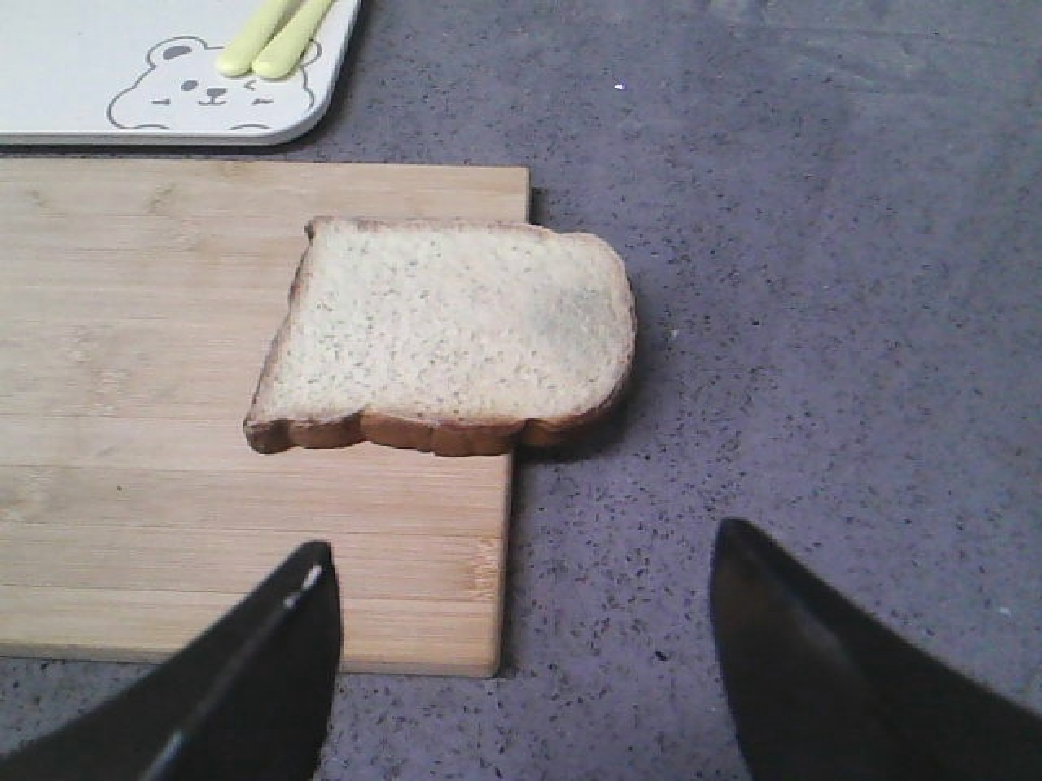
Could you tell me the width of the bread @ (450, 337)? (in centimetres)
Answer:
13.6 centimetres
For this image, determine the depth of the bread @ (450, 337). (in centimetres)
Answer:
30.5 centimetres
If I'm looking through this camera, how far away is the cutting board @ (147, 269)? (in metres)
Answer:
0.356 metres
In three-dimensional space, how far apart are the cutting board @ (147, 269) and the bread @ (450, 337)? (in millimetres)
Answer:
150 millimetres
